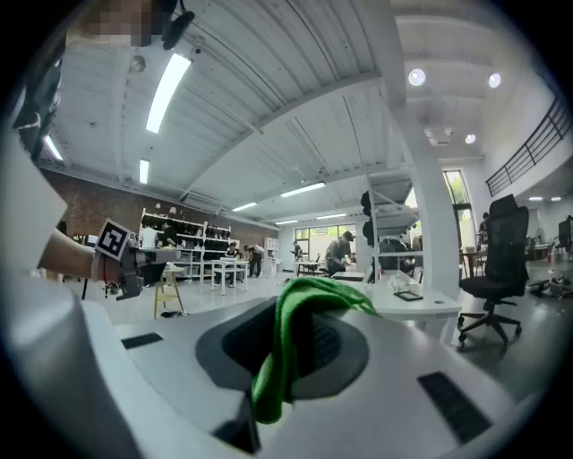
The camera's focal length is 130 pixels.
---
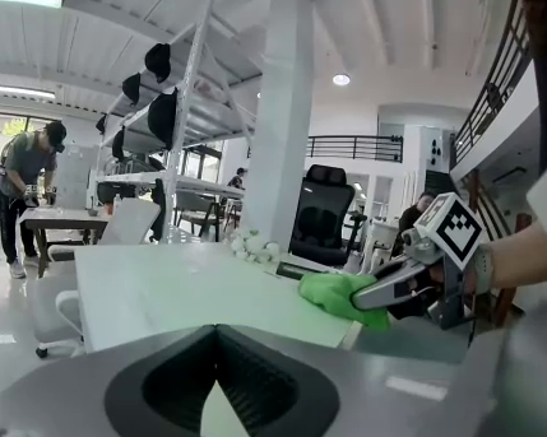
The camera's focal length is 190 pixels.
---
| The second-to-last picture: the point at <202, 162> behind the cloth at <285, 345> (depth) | 2.44 metres |
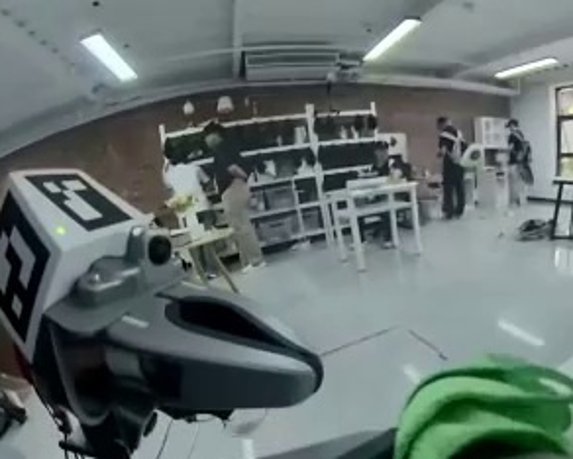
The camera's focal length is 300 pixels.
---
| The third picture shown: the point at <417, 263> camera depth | 2.70 metres |
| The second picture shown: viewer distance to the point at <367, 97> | 5.96 metres |
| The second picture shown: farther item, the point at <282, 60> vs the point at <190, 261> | the point at <282, 60> |
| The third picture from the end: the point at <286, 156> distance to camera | 2.53 metres |
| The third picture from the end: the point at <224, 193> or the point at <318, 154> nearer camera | the point at <318, 154> |
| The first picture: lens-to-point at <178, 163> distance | 2.40 metres |
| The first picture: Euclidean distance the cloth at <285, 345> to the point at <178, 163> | 3.83 metres |
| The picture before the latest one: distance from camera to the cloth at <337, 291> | 0.26 metres |
